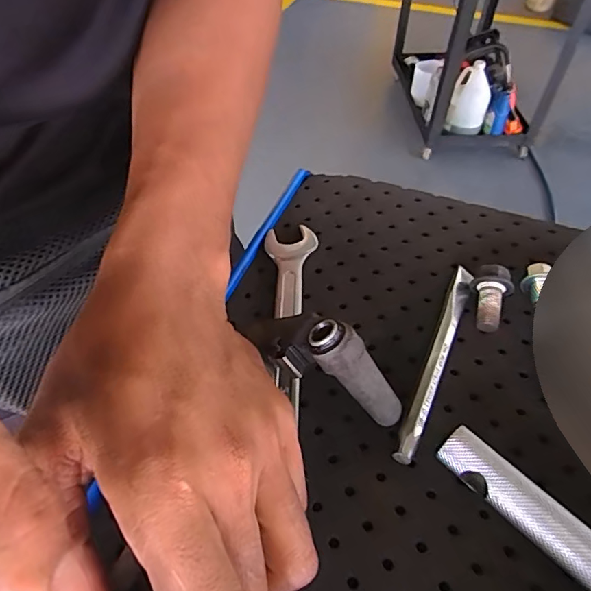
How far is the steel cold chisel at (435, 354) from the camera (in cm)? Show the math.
Edge pixels: (467, 270), (400, 463)
Actual size across the view ≈ 10.8 cm
Size in the image = √((467 - 400)² + (463 - 270)²) = 204 px
Focal length ≈ 480 px
Depth = focal length × actual size / size in the image = 480 × 10.8 / 204 = 25.4 cm
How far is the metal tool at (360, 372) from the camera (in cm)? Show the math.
Edge pixels: (316, 323), (397, 423)
Actual size across the view ≈ 5.8 cm
Size in the image = √((397 - 316)² + (423 - 323)²) = 129 px
Depth = focal length × actual size / size in the image = 480 × 5.8 / 129 = 21.6 cm
